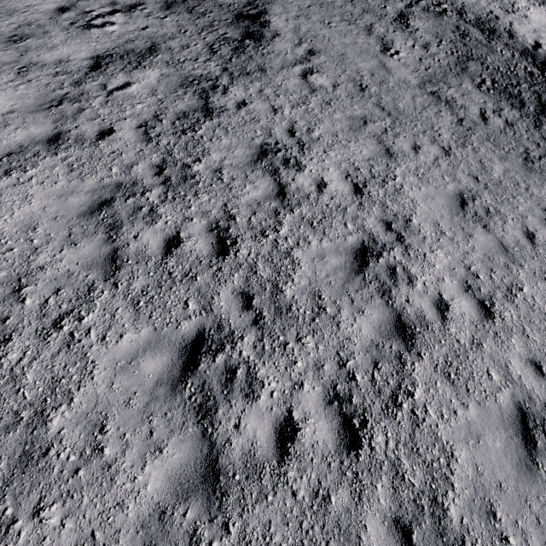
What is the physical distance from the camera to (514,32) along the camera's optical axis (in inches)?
589

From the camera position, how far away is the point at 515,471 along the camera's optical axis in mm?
4336

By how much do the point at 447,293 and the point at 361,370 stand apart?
2.86 m

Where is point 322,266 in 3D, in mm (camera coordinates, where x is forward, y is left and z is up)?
(5910, -1080, 139)

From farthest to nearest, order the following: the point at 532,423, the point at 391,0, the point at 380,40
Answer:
the point at 391,0, the point at 380,40, the point at 532,423

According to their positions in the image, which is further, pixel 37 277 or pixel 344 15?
pixel 344 15

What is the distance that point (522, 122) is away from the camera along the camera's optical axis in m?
10.7

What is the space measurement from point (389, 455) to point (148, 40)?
1442 cm

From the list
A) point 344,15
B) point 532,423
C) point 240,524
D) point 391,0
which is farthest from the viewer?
point 391,0

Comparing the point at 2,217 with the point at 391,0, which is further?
the point at 391,0

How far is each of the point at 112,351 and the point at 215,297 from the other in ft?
6.18

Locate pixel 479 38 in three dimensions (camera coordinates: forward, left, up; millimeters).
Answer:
(13914, -10544, 11936)

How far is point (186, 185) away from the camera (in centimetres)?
661

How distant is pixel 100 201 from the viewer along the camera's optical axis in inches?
236

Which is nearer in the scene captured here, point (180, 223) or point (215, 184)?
point (180, 223)

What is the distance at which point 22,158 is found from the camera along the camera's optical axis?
6.34m

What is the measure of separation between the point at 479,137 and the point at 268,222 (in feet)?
29.4

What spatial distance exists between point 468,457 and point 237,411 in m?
3.75

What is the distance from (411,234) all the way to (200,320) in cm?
543

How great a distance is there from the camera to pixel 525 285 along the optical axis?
643cm

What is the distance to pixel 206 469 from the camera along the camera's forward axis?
3.81m

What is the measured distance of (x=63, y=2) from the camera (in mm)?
10789

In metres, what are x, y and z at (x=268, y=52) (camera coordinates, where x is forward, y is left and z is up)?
(10.86, 0.19, 8.77)
